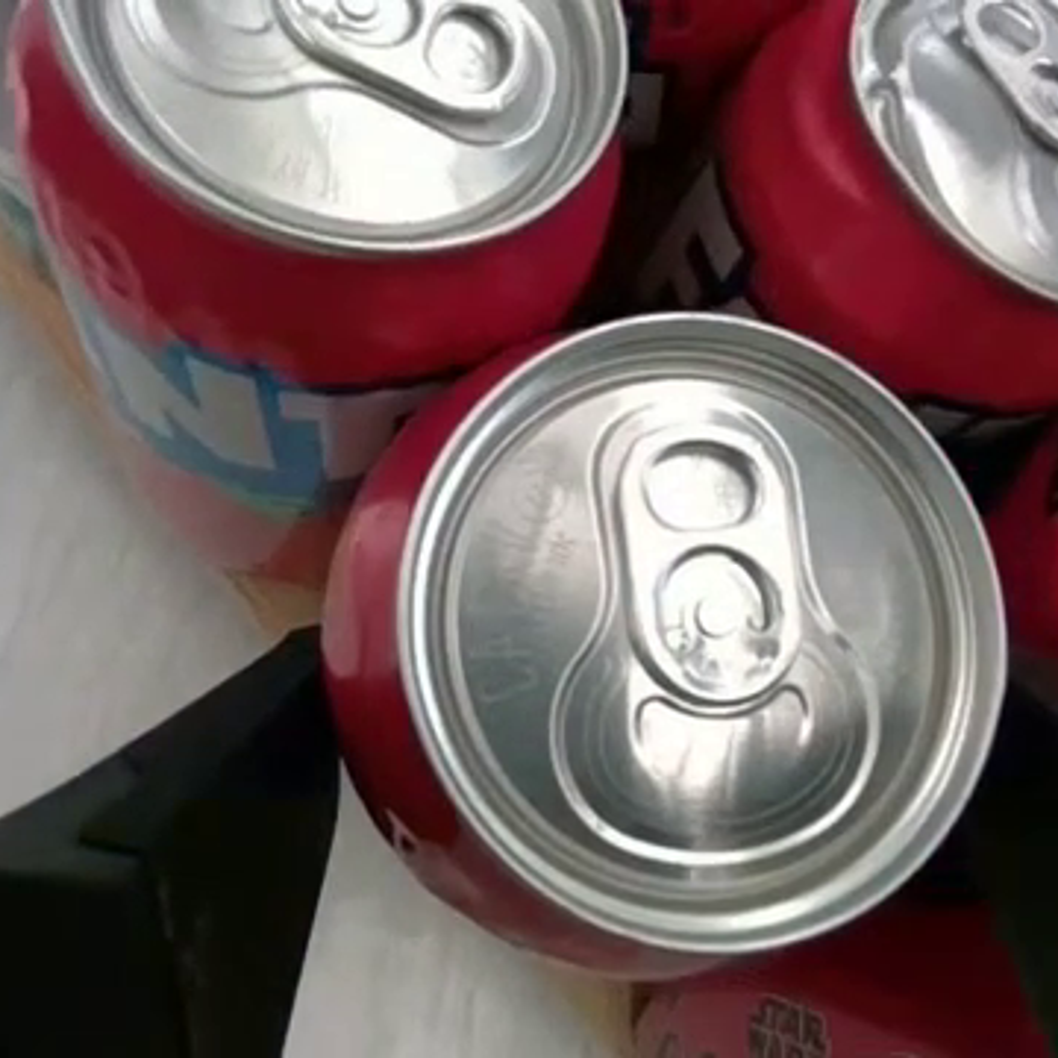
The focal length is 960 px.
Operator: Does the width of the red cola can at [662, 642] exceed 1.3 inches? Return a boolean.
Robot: True
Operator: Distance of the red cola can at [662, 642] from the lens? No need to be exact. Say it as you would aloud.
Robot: Three inches.
